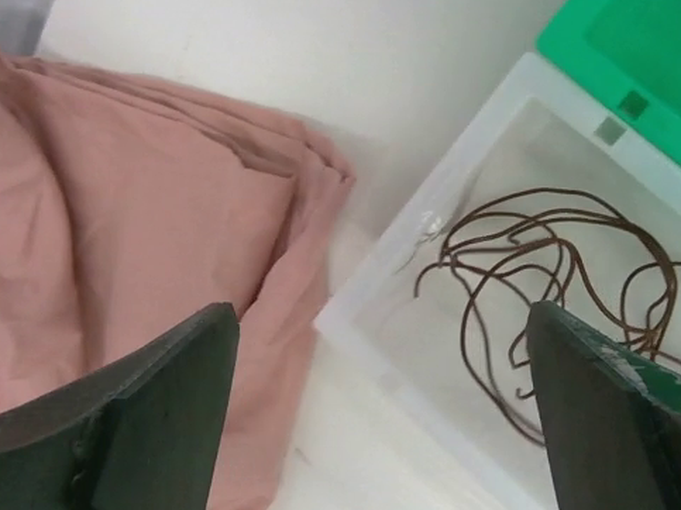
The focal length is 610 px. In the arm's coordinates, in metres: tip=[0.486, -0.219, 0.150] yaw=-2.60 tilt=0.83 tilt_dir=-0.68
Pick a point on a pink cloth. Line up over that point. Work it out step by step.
Pink cloth: at (119, 197)
Spot straight below the gripper: (486, 245)
Offset right in the picture ~ -0.196 m
Offset up in the picture ~ 0.020 m
Picture right, in the arm's axes = (cos(yaw), sin(yaw)) = (cos(-2.60), sin(-2.60)) = (-0.857, -0.516)
Picture up, in the arm's axes = (-sin(yaw), cos(yaw)) = (0.516, -0.857)
Move = offset right * picture right + offset up * picture up = -0.196 * (-0.857, -0.516) + 0.020 * (0.516, -0.857) = (0.178, 0.084) m
Target = tip + move = (0.486, -0.219) + (0.178, 0.084) = (0.664, -0.135) m
Distance to move = sqrt(0.178**2 + 0.084**2) = 0.197 m
Already lined up (within 0.02 m)? 0.197 >= 0.02, so no
